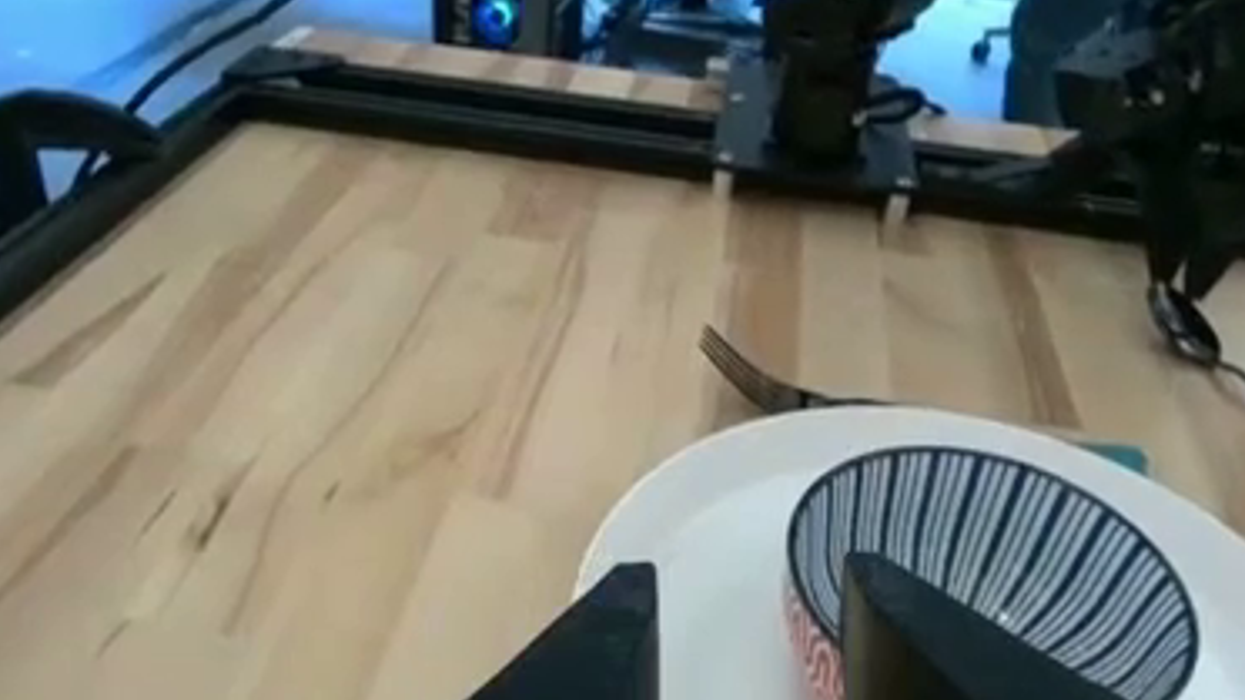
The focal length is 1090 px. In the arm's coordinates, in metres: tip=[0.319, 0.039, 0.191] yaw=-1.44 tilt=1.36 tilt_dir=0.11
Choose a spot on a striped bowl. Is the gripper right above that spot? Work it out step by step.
Striped bowl: at (978, 520)
Going straight down, the gripper lands: below the image
Offset right in the image ≈ 0.116 m
Offset up in the image ≈ 0.211 m
Image right, in the arm's axes = (cos(yaw), sin(yaw)) = (cos(-1.44), sin(-1.44)) = (0.130, -0.991)
Image up, in the arm's axes = (-sin(yaw), cos(yaw)) = (0.991, 0.130)
Move = offset right × image right + offset up × image up = 0.116 × (0.130, -0.991) + 0.211 × (0.991, 0.130) = (0.224, -0.088) m
New position = tip + move = (0.319, 0.039) + (0.224, -0.088) = (0.543, -0.049) m
Length of the move = √(0.224² + (-0.088)²) = 0.241 m
Lined up (within 0.02 m)? 0.241 ≥ 0.02, so no
